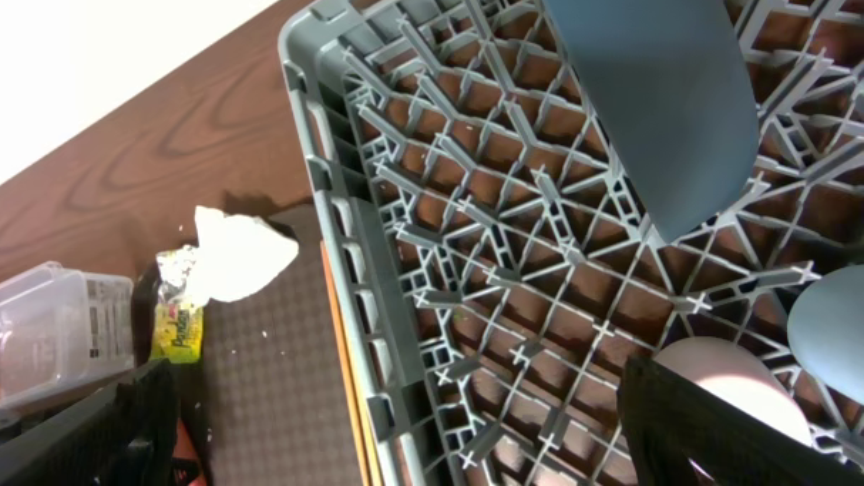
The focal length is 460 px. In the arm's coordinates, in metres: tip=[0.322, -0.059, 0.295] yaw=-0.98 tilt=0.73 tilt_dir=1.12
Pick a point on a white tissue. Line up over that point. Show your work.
White tissue: pixel (245, 252)
Where the gripper would land: (559, 338)
Error right in the picture ~ -0.302 m
Error up in the picture ~ 0.077 m
Picture right, in the arm's axes = (cos(yaw), sin(yaw)) = (cos(-0.98), sin(-0.98)) = (0.557, -0.830)
Picture up, in the arm's axes = (-sin(yaw), cos(yaw)) = (0.830, 0.557)
Move = error right * picture right + error up * picture up = -0.302 * (0.557, -0.830) + 0.077 * (0.830, 0.557) = (-0.104, 0.294) m
New position = tip + move = (0.322, -0.059) + (-0.104, 0.294) = (0.218, 0.235) m
Distance to move = sqrt((-0.104)**2 + 0.294**2) = 0.312 m
Lined up already (within 0.02 m)? 0.312 >= 0.02, so no
